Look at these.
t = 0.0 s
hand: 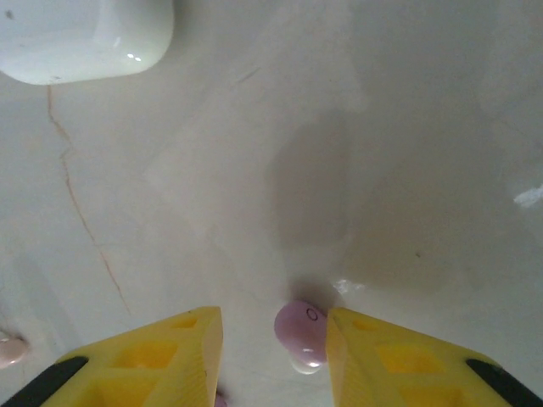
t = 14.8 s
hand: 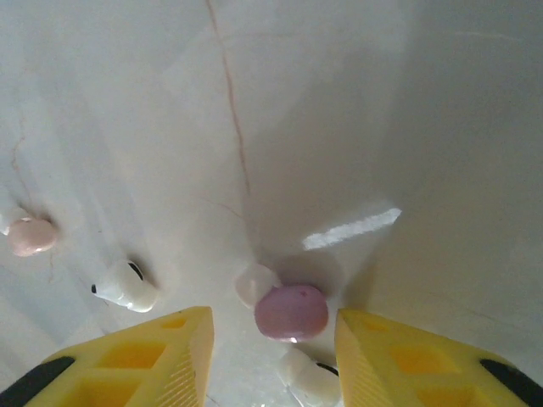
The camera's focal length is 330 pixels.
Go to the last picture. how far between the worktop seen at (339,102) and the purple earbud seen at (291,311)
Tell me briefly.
roughly 2.1 in
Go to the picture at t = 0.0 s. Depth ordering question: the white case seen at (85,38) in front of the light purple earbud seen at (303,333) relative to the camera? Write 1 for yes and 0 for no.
1
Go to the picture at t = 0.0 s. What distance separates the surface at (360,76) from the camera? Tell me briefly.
That's 3.1 in.
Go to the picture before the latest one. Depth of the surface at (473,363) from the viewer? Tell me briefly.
The depth is 2.4 in.
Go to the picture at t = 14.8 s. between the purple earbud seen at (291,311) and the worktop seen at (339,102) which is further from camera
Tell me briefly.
The purple earbud is more distant.
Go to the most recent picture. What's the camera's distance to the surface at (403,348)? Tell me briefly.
Approximately 2.7 in.
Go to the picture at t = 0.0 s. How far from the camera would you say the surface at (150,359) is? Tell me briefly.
Looks like 2.8 in.
